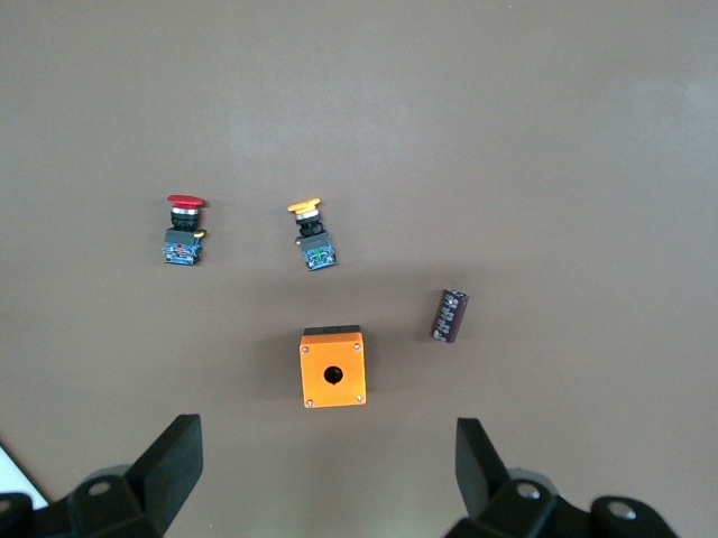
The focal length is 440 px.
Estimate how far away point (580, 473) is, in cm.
61.5
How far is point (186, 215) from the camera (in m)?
0.494
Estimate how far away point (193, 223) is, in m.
0.501
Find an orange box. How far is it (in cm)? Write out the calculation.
Pixel: (330, 350)
Opposite edges: (330, 326), (334, 406)
Size in the image = sqrt((334 - 330)**2 + (406 - 326)**2) = 80 px
True size ~ 9.5 cm
Depth = focal length * true size / size in the image = 440 * 9.5 / 80 = 52.2 cm
